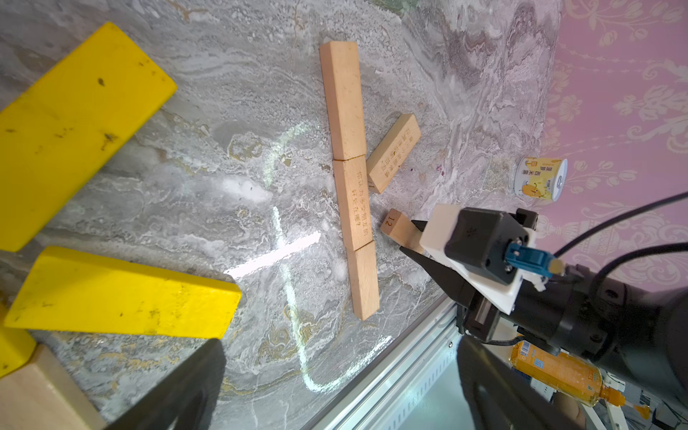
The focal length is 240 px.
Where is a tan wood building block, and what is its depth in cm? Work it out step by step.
Pixel: (385, 160)
Edge pixels: (368, 186), (415, 117)
Size in the image = √((415 − 368)² + (186 − 117)²) = 83 px
Real size ≈ 7.8 cm
Depth = focal length × real size ÷ size in the image = 240 × 7.8 ÷ 83 = 22.6 cm
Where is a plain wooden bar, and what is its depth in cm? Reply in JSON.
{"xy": [361, 257], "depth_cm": 22.0}
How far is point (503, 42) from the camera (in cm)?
34.0
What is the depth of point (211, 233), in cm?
15.0
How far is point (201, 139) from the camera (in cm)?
13.7
